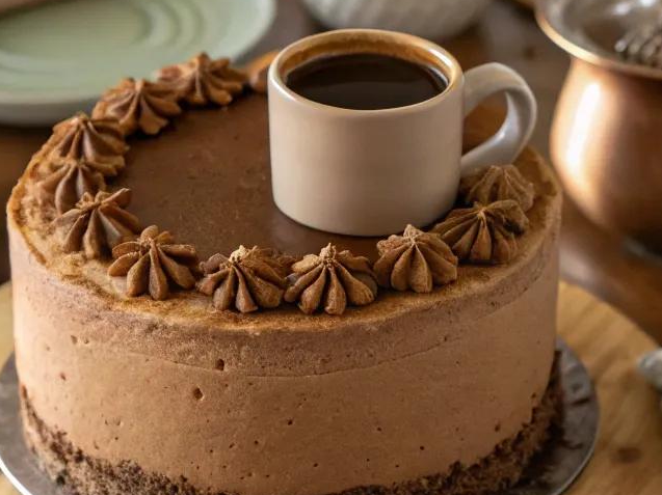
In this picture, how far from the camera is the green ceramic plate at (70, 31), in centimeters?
152.1 cm
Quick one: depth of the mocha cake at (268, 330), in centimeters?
105.9 cm
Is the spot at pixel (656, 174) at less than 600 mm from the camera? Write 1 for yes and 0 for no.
0
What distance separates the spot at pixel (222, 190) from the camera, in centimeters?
113.2 cm
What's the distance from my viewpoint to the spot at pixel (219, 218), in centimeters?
111.5 cm
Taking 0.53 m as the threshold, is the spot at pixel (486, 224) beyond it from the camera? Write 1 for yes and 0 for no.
1
